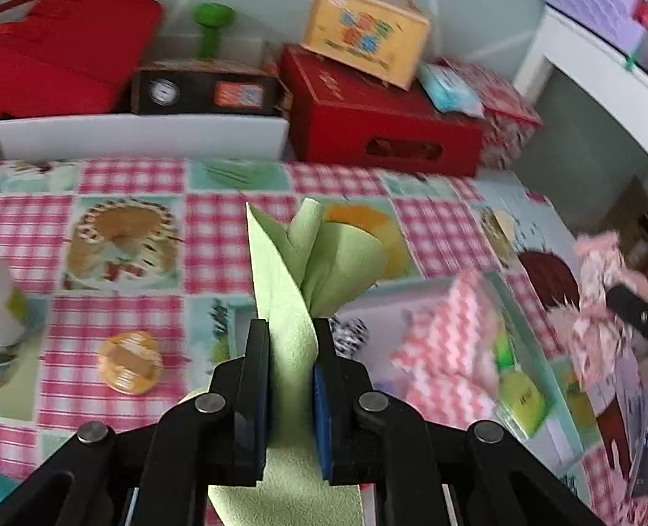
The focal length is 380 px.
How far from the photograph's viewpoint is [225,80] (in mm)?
411

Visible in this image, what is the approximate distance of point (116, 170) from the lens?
0.370m

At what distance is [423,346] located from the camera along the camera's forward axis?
0.308 m

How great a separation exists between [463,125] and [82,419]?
662 millimetres

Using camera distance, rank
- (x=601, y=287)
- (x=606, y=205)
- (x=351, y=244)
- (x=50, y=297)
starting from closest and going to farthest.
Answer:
(x=351, y=244)
(x=601, y=287)
(x=50, y=297)
(x=606, y=205)

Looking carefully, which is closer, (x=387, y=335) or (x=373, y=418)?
(x=373, y=418)

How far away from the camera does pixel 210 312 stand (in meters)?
0.311

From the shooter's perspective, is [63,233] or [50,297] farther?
[63,233]

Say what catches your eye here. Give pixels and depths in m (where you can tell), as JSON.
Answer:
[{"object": "round orange tin", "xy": [131, 357], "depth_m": 0.250}, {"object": "teal-rimmed tray", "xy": [522, 326], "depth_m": 0.363}, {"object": "checked tablecloth", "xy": [137, 192], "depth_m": 0.362}, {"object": "light green cloth", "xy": [305, 278]}, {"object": "yellow case", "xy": [368, 27], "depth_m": 0.529}, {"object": "pink-and-white zigzag cloth", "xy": [445, 352], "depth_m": 0.304}]

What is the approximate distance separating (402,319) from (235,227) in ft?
0.617

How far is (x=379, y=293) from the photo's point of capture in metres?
0.345

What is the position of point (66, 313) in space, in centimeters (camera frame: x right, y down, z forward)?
(-22.0, 4.8, 26.9)

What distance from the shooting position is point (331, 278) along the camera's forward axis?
0.128 m

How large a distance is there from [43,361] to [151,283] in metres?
0.121

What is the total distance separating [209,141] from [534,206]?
514 millimetres

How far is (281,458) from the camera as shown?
0.314ft

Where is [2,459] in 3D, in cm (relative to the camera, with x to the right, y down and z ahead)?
(-23.4, 15.8, 17.7)

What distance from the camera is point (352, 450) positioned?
0.074m
